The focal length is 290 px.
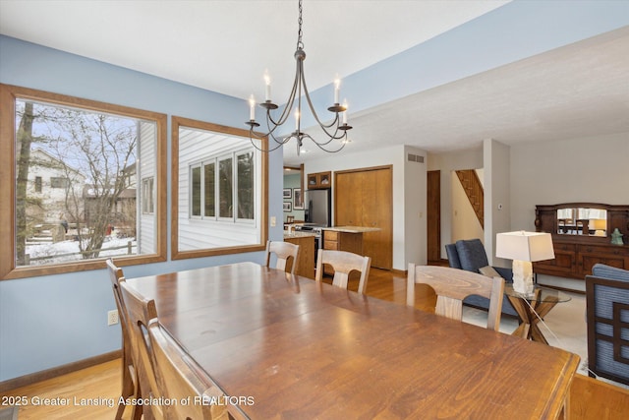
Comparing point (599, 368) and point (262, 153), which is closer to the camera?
point (599, 368)

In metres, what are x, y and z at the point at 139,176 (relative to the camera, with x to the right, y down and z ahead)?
(-1.68, -0.32, 2.79)

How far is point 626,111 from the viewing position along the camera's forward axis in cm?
352

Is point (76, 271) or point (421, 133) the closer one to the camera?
point (76, 271)

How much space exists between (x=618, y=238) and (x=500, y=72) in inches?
172

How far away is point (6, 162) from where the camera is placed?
2.04 meters

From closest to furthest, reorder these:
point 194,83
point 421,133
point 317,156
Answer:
point 194,83 → point 421,133 → point 317,156

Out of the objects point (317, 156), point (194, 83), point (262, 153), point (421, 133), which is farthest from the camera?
point (317, 156)

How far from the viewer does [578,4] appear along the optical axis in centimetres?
145

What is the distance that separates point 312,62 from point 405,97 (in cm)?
82

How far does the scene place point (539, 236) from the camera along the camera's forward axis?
2389 millimetres

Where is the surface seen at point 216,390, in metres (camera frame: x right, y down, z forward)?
(-0.16, 0.29, 0.48)

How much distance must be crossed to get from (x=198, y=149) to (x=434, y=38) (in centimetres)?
350

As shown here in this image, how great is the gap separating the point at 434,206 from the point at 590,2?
5793 millimetres

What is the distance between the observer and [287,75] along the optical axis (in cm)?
263

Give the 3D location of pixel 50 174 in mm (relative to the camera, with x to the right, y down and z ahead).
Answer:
(-2103, -282, 2326)

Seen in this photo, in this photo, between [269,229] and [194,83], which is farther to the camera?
[269,229]

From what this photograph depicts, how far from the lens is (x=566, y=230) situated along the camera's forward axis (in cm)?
491

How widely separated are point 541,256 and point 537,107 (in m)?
2.00

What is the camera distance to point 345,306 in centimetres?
146

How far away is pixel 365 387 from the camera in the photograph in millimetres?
810

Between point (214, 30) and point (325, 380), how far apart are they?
7.11ft

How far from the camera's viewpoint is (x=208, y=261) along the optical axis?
9.89 ft
